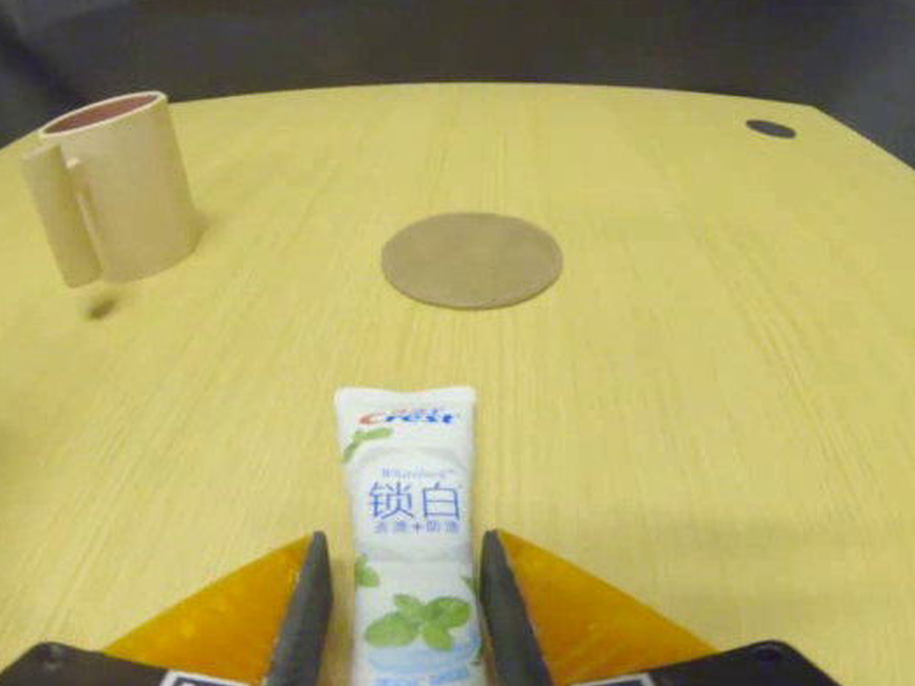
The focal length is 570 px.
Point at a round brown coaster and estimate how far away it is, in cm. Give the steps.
Position in the image: (471, 259)
Edges: (382, 261), (562, 261)
Size in pixels = 562 - 382 = 180 px
Physical size ≈ 9.6 cm
Depth = focal length × physical size / size in pixels = 570 × 9.6 / 180 = 30.4 cm
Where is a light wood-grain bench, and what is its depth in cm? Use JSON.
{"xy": [779, 389], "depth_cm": 20.0}
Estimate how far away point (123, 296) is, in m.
0.30
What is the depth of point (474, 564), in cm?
14.7
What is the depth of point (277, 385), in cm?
22.6
